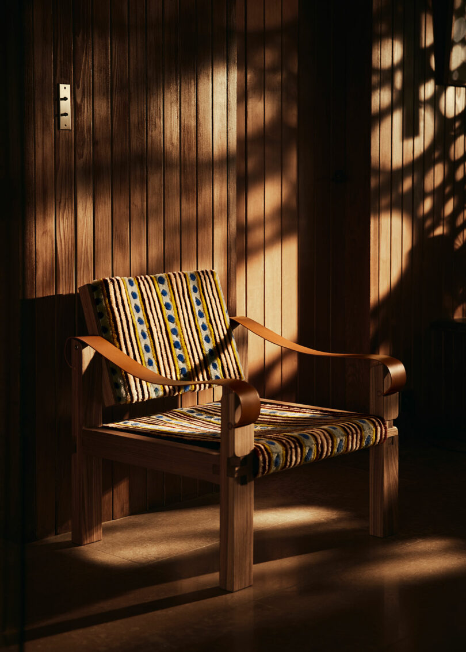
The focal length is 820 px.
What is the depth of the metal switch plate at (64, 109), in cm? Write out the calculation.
Opposite edges: (64, 84), (65, 130)
Actual size ≈ 14.7 cm
Size in the image = √((65 − 64)² + (130 − 84)²) = 46 px
Depth = focal length × actual size ÷ size in the image = 820 × 14.7 ÷ 46 = 262.0 cm
